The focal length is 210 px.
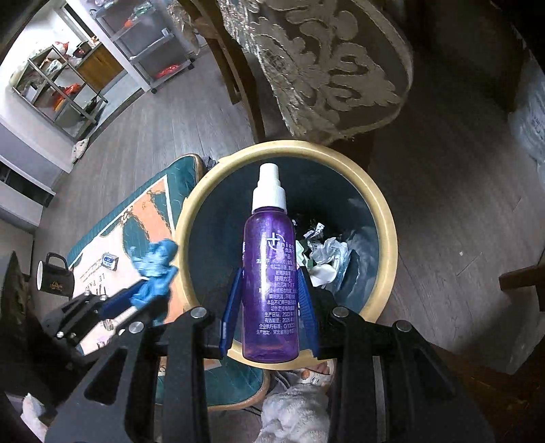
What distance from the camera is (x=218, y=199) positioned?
0.28 meters

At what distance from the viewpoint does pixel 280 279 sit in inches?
4.18

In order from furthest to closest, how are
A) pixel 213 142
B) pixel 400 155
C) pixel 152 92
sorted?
pixel 152 92, pixel 213 142, pixel 400 155

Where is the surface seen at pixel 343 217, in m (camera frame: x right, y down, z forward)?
(0.111, -0.009, 0.304)

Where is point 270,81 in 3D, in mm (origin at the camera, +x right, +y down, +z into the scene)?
(1, -135, 167)

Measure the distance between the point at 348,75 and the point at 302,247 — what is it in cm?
26.0

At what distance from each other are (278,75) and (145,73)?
1.55 m

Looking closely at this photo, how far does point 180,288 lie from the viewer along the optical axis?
23.4 cm

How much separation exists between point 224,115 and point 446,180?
79.3 centimetres

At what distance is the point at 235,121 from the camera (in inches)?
27.35

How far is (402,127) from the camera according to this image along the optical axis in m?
0.50

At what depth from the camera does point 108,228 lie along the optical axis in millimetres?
372

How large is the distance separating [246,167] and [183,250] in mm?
132

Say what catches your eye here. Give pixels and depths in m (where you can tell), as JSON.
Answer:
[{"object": "black mug", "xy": [55, 279]}, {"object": "purple spray bottle", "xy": [271, 273], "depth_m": 0.107}]

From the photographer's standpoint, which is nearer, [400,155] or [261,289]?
[261,289]

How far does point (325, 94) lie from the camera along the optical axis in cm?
14.8

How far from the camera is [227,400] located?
7.89 inches

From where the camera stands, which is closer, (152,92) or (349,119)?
(349,119)
